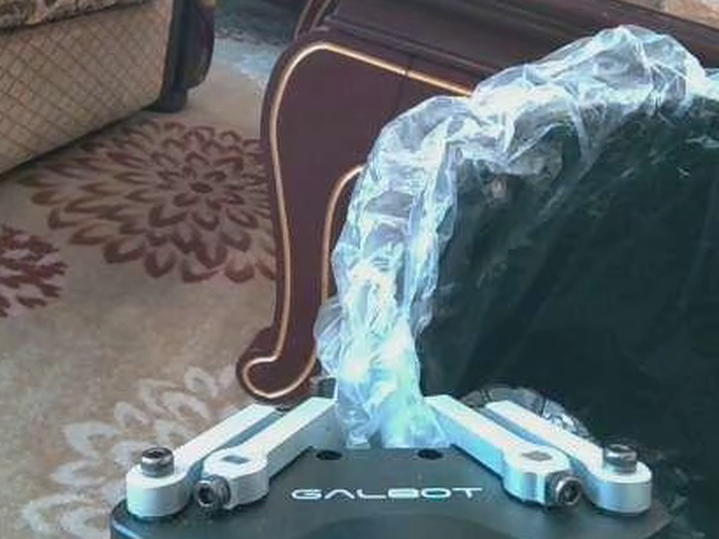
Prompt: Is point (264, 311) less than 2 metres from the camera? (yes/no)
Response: yes

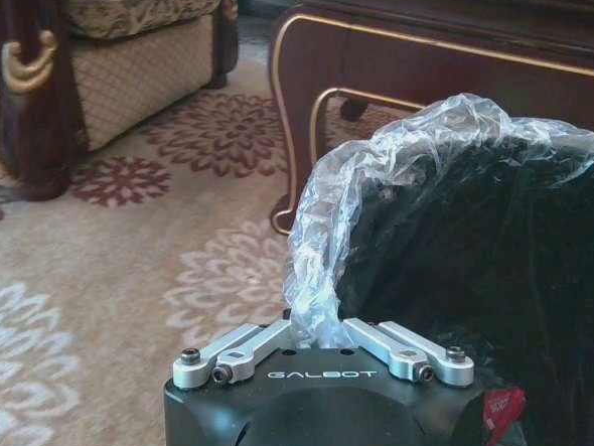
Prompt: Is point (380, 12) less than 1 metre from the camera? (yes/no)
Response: yes

